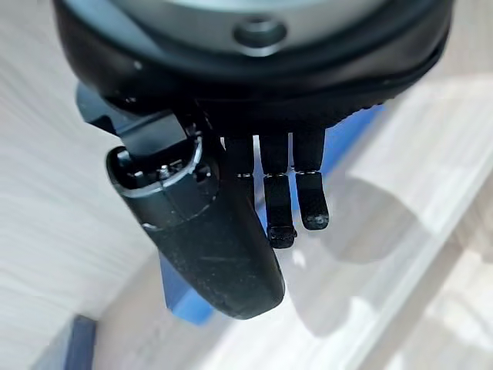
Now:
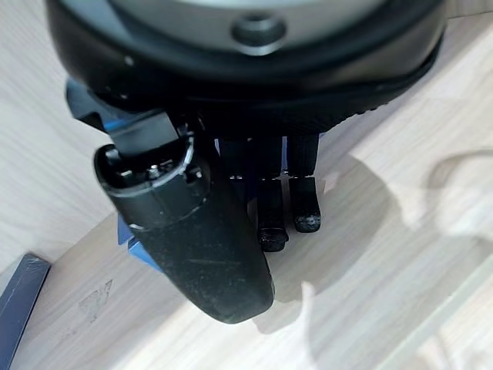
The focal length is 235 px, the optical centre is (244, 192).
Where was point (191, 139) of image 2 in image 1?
on the gripper
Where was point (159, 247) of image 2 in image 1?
on the gripper
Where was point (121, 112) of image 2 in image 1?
on the gripper
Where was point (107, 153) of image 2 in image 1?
on the gripper
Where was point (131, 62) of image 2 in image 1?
on the gripper
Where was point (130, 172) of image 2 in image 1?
on the gripper
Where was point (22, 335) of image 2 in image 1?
out of view
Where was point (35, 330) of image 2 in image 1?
out of view
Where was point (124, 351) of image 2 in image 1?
out of view
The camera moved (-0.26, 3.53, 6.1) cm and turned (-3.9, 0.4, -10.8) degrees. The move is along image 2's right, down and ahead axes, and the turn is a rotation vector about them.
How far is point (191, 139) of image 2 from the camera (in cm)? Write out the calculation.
Match in image 1: it moves with the camera, so can't triangulate
Depth ≈ 5.5 cm
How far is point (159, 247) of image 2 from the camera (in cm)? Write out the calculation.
Match in image 1: it moves with the camera, so can't triangulate
Depth ≈ 6.1 cm
